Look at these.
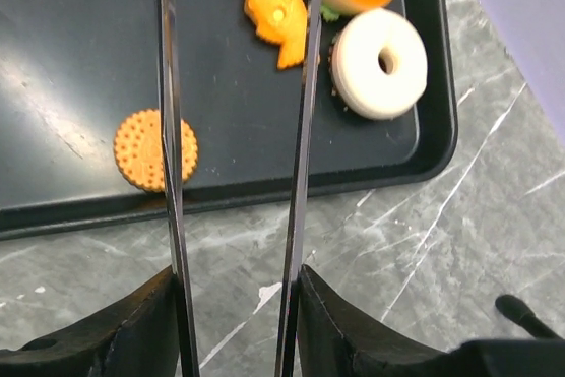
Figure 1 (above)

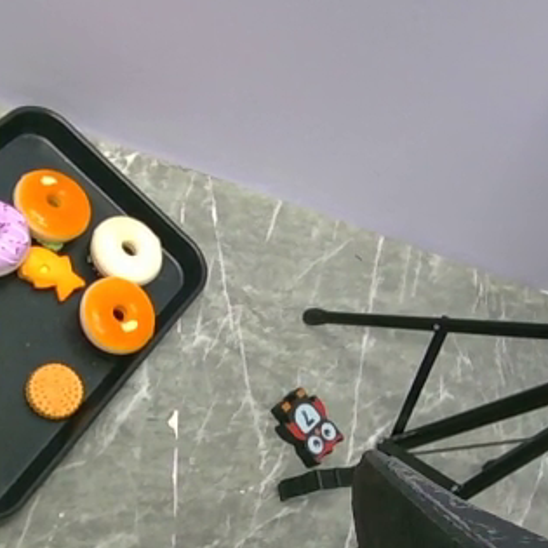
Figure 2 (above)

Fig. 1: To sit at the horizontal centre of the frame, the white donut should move left.
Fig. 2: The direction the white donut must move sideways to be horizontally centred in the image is right.
